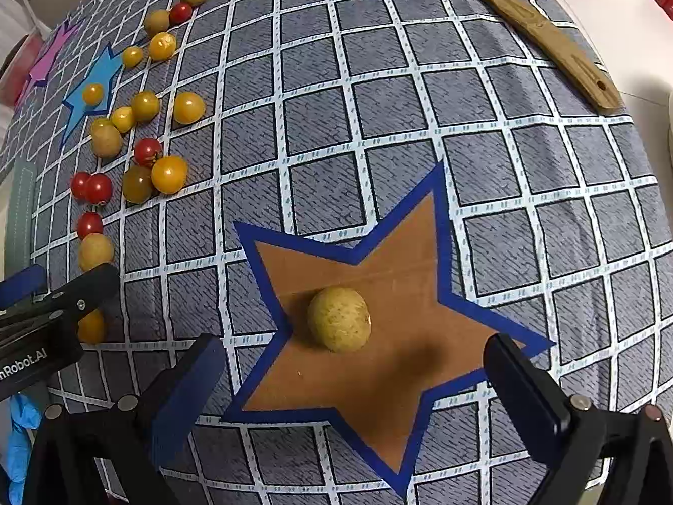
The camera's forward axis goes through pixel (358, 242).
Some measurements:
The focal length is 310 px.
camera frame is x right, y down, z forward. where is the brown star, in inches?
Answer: [0.7, 1.5, 6.1]
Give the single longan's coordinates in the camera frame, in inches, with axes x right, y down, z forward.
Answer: [-0.2, 1.3, 5.5]
